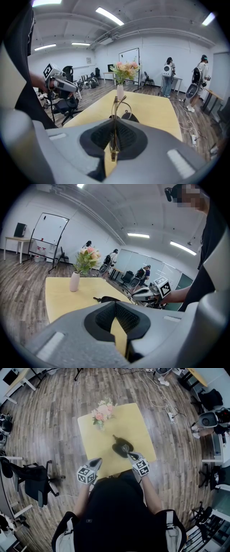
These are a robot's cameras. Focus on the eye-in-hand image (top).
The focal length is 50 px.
Operator: The case at 128,116 vs the point at 124,108: is the first one nearer the camera?
A. Yes B. No
Robot: A.
Operator: I need the actual distance from the case at 128,116 to the point at 138,60, not the on-screen one.
A. 219.1 cm B. 501.3 cm C. 331.4 cm
Robot: A.
Operator: How far does the point at 105,98 lie from the point of view of this shot?
A. 51.0 cm B. 521.0 cm C. 240.0 cm D. 110.6 cm
Robot: A.
Operator: How far from the camera would you say the point at 161,66 is?
A. 206.0 cm B. 354.8 cm
Robot: A.
